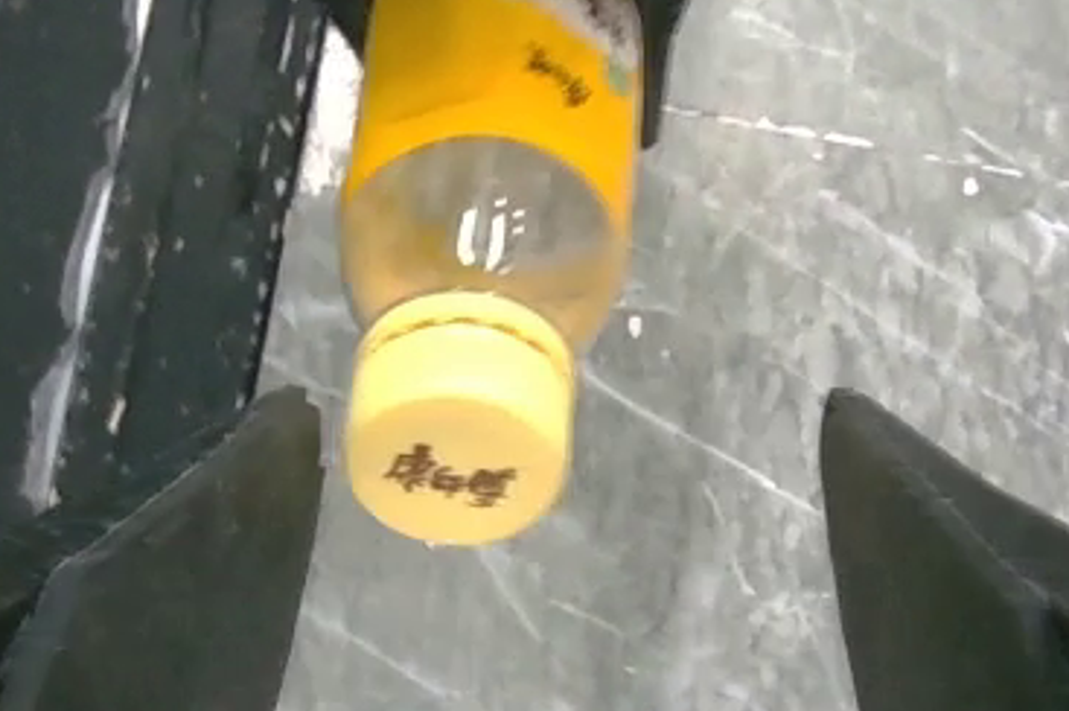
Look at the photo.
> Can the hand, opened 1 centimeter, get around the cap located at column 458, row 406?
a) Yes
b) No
b
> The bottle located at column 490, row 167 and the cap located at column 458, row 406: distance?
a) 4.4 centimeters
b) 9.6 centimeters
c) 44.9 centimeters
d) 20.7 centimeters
a
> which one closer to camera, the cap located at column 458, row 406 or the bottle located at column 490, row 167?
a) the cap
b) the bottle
a
